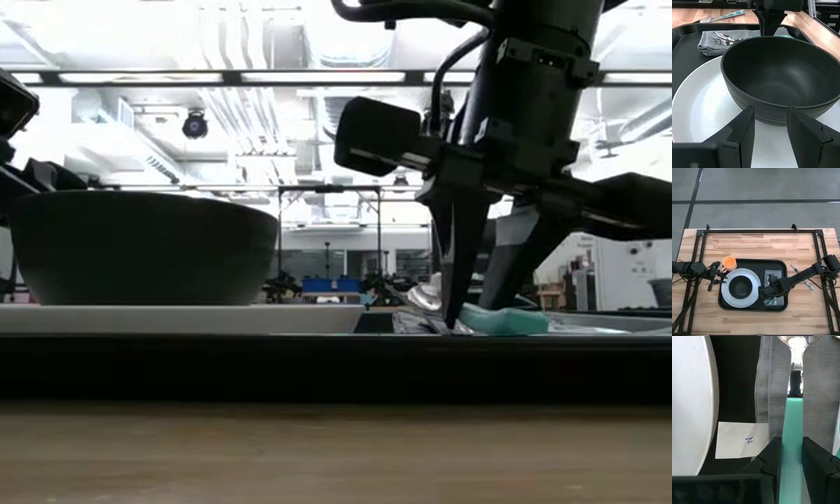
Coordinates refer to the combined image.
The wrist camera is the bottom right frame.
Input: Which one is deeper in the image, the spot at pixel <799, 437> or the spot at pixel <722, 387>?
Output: The spot at pixel <722, 387>.
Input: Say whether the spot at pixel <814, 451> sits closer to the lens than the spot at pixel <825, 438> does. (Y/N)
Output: Y.
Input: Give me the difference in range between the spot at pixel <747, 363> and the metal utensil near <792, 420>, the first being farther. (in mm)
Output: 35 mm.
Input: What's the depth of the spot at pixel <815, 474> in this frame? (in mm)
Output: 71 mm.
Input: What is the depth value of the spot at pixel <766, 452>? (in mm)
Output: 79 mm.
